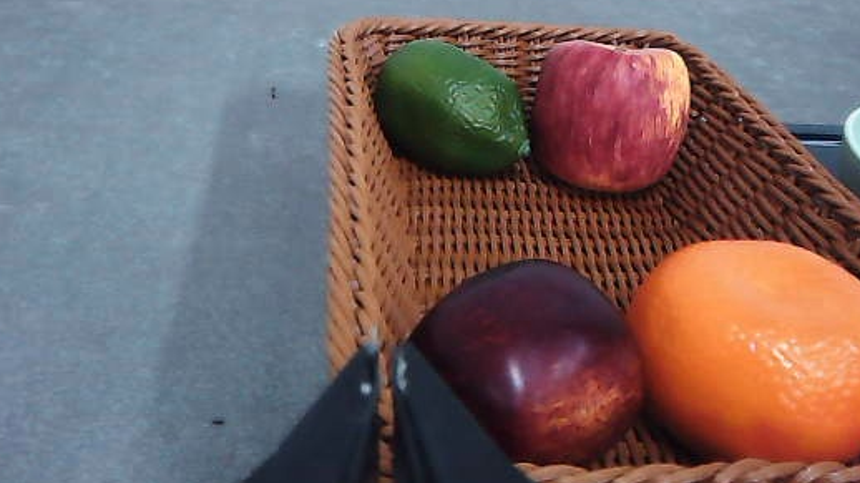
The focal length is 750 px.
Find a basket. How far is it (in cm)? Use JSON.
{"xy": [414, 229], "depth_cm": 33.6}
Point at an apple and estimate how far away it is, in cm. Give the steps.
Location: (610, 113)
Opposite edges: (533, 109), (685, 125)
Span in the image = √((685 − 533)² + (125 − 109)²) = 153 px
Actual span ≈ 6.8 cm
Distance from the camera = focal length × actual span / span in the image = 750 × 6.8 / 153 = 33.3 cm
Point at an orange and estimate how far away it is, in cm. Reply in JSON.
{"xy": [772, 354], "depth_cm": 20.8}
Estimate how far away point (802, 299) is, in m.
0.22
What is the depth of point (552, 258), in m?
0.33
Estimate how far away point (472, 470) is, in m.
0.09
